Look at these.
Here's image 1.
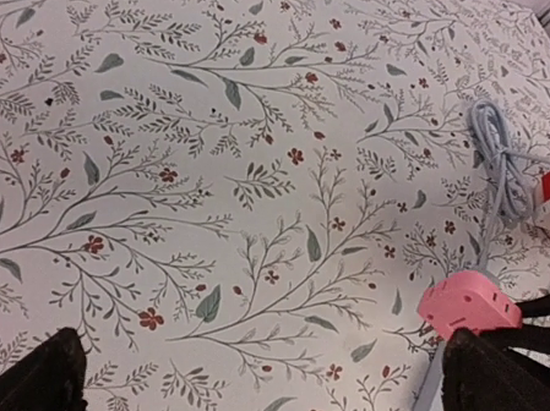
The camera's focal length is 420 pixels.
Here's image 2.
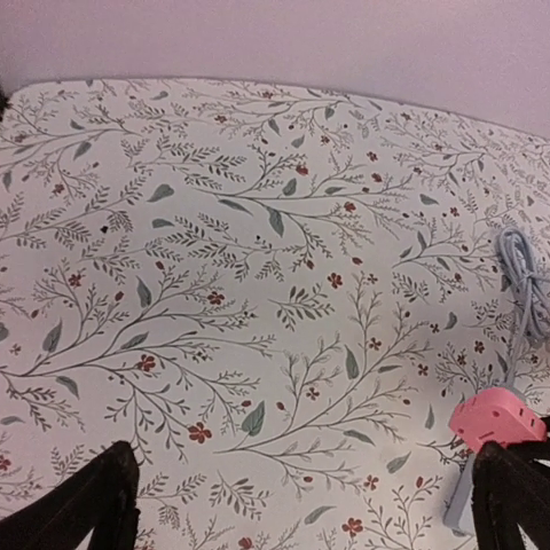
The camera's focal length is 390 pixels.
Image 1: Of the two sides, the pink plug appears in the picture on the right.
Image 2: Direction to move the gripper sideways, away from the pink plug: left.
